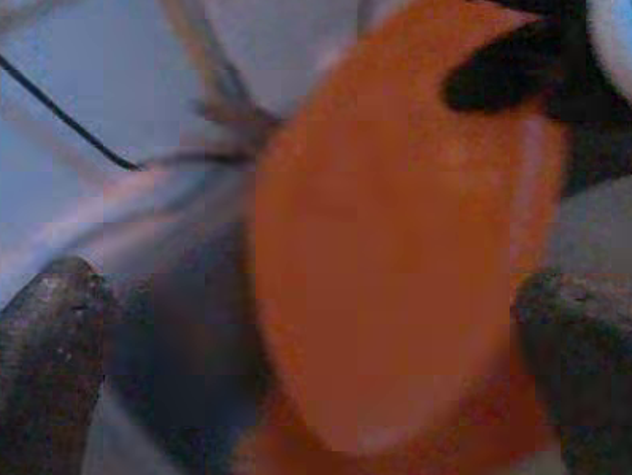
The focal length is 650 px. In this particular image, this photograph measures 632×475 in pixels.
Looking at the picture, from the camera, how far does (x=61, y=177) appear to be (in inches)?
21.14

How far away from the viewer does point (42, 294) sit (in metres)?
0.083

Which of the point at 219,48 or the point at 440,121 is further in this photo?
the point at 219,48

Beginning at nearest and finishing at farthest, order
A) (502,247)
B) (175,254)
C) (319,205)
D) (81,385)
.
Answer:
(81,385) < (502,247) < (319,205) < (175,254)

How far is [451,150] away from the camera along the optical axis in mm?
288

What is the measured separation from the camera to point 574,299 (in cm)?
9.1

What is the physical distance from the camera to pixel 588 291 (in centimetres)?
9.1

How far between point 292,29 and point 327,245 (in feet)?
1.257

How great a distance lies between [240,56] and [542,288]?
565 millimetres

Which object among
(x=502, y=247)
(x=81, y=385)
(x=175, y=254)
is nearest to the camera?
(x=81, y=385)

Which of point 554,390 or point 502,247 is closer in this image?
point 554,390

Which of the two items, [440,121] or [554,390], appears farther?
[440,121]

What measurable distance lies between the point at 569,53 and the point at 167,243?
352mm

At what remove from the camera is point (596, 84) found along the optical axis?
0.754 feet

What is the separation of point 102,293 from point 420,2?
0.784ft

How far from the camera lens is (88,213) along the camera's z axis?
0.552 m

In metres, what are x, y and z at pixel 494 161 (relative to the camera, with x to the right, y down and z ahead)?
(0.075, -0.031, 0.278)

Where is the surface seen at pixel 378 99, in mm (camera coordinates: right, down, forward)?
(29, -64, 307)

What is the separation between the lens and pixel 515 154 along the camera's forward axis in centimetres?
27.2

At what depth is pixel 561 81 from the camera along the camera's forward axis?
0.246 m

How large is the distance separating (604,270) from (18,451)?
510mm

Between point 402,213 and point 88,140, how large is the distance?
1.021 ft

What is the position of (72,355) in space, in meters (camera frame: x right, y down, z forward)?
(-0.032, 0.016, 0.081)
